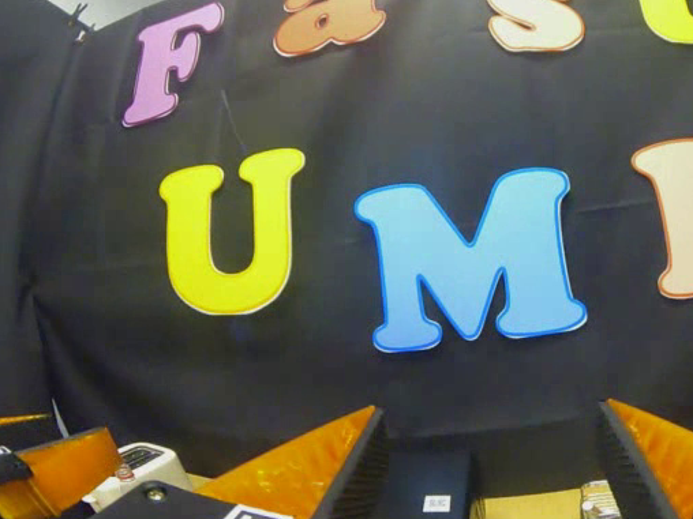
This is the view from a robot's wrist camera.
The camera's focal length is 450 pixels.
1. Estimate depth: pixel column 584, row 203. Report lengths in centimeters.
58.1 centimetres
2. What's the depth of pixel column 465, row 23 in this frame, in centimeters?
65.1 centimetres
3. How far is pixel column 208, row 102 from where the picture was taken, in centimeters?
81.2 centimetres
4. Find the distance between pixel column 673, row 239 and the camera. Report lengths in centimeters.
52.6 centimetres
5. How far away does pixel column 524, row 145 sit from the point where this was shot, in centimeters?
61.0 centimetres
